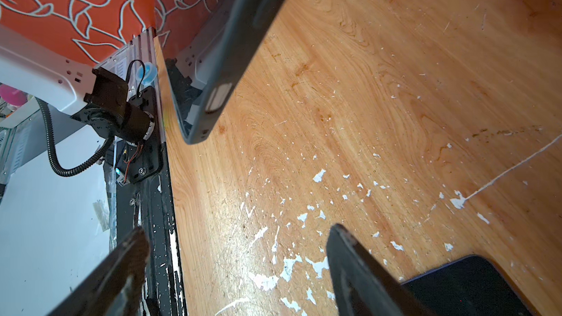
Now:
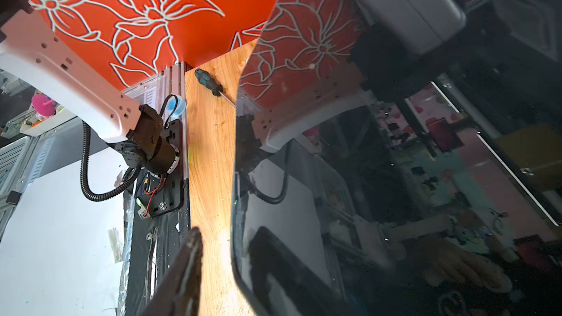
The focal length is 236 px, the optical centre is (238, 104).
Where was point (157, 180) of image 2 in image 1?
[134, 148]
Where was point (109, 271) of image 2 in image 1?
[98, 240]
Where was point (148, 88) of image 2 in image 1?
[118, 60]
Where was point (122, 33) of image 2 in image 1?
[77, 3]
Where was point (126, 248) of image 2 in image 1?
[112, 216]
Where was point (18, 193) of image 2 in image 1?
[2, 185]
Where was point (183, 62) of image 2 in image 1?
[151, 28]
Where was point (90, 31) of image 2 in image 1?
[41, 5]
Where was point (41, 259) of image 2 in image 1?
[33, 241]
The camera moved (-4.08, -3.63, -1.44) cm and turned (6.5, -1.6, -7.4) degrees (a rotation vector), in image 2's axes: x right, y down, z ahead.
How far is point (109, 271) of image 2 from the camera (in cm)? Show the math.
In image 1: (98, 240)
Lens distortion: small, but non-square pixels can throw off triangulation
Estimated depth ≈ 41.6 cm
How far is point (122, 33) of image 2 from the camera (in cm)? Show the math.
In image 1: (77, 3)
Lens distortion: small, but non-square pixels can throw off triangulation
Estimated depth ≈ 63.1 cm
